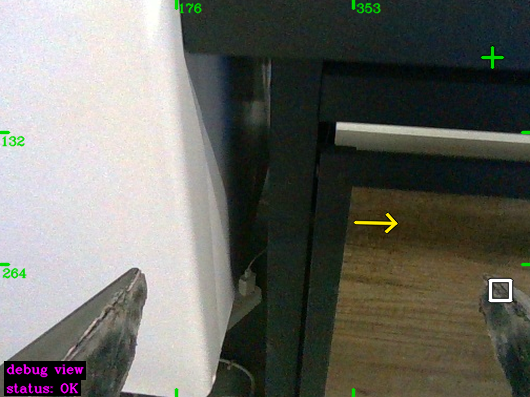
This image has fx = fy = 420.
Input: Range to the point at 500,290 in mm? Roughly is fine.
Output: Somewhere near 92mm.
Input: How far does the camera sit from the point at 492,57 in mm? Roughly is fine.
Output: It's about 205mm away.
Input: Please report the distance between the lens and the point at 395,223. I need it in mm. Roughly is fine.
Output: That's 332mm.
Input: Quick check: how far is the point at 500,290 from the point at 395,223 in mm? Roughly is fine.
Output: Roughly 246mm.
